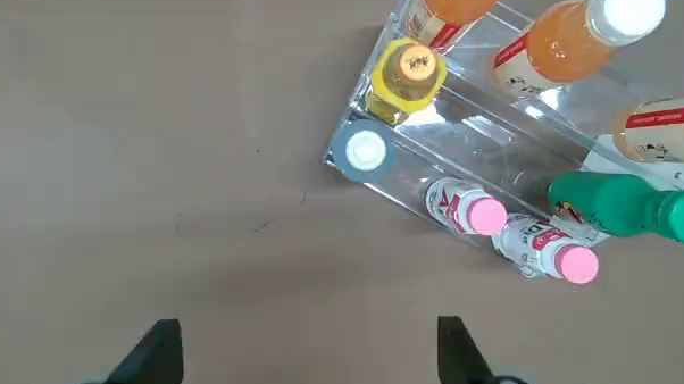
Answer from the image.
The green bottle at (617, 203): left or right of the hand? I'm going with right.
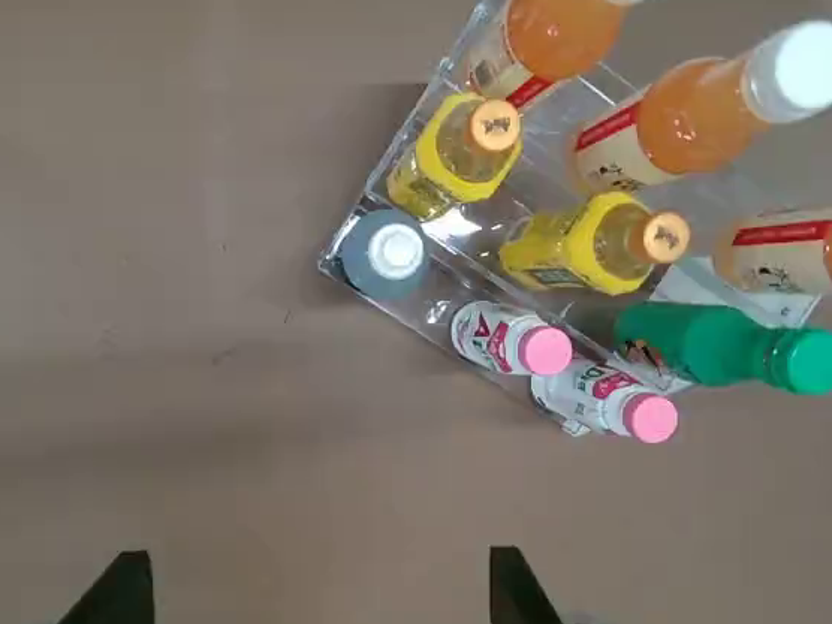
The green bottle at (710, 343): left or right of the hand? I'm going with right.
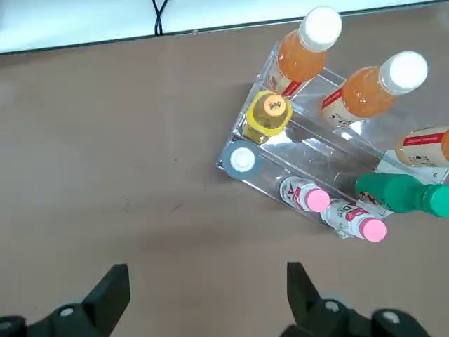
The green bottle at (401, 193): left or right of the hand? I'm going with right.
